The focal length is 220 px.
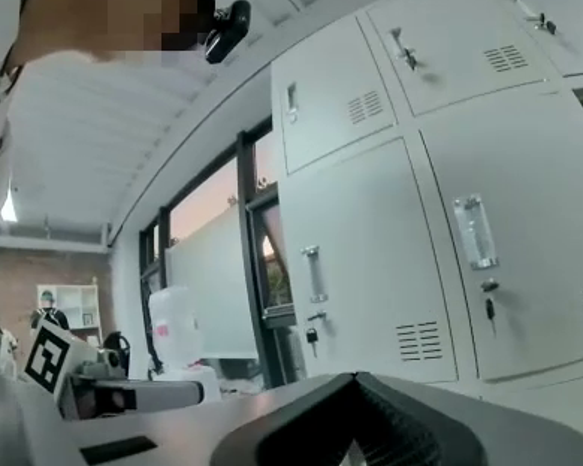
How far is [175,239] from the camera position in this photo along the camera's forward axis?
8.664ft

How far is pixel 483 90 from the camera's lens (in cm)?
26.3

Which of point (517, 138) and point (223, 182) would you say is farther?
point (223, 182)

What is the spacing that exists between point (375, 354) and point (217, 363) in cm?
206.8

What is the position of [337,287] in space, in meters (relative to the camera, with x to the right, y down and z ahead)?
(0.079, 0.098, 0.391)

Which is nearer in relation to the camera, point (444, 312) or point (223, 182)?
point (444, 312)

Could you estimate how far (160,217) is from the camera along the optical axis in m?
2.822

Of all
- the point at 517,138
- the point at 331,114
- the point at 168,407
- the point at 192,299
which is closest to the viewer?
the point at 168,407

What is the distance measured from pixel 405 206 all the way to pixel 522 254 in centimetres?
19.1

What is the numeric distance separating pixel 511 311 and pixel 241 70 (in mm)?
1965

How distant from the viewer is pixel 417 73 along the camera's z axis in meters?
0.347

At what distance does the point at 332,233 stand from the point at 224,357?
1.832 metres

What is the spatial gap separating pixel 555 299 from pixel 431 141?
12.22 inches

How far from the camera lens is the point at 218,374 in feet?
6.281

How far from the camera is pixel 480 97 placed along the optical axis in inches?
10.46

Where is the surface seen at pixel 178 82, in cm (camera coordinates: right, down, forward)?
(-94.9, -119.1, 167.8)

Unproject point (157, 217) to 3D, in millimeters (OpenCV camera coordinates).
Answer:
(-1730, -227, 2901)

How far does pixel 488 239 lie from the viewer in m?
0.235

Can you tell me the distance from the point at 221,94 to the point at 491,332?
2031 mm

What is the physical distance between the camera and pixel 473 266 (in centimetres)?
24.4

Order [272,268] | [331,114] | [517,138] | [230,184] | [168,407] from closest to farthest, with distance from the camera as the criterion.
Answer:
[168,407], [517,138], [331,114], [272,268], [230,184]

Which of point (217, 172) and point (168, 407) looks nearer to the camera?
point (168, 407)

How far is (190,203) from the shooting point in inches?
98.16
